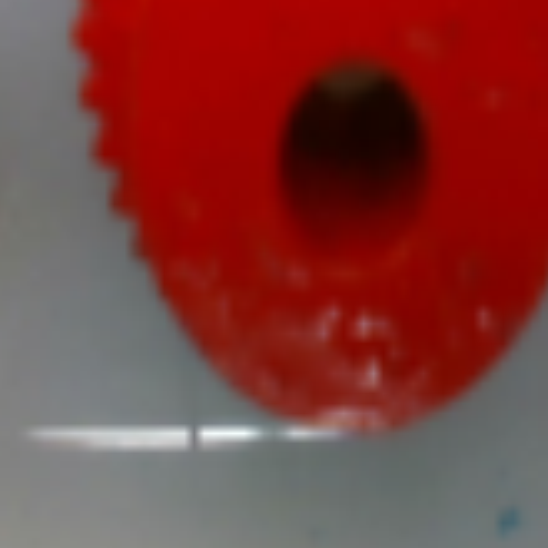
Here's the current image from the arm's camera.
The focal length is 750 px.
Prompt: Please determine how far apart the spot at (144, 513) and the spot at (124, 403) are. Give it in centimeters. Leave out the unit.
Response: 5.2

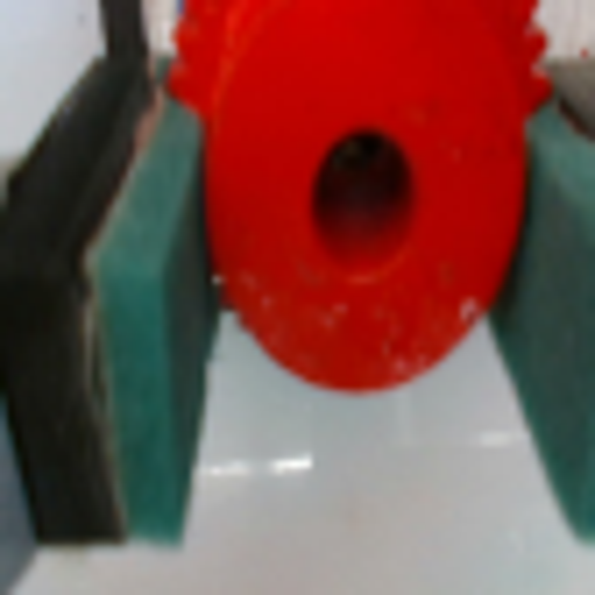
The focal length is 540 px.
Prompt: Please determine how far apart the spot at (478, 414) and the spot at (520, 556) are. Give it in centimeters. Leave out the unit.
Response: 11.4

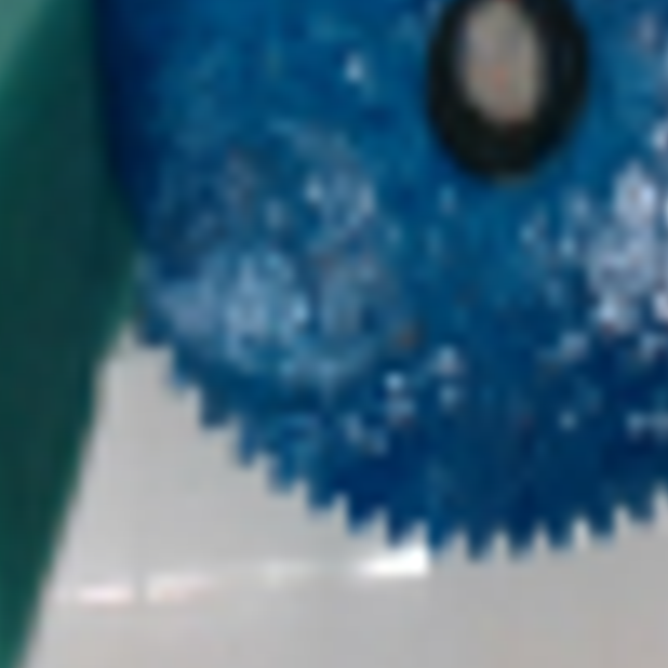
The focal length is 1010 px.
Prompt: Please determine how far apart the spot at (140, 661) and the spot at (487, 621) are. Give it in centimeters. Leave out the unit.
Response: 10.3

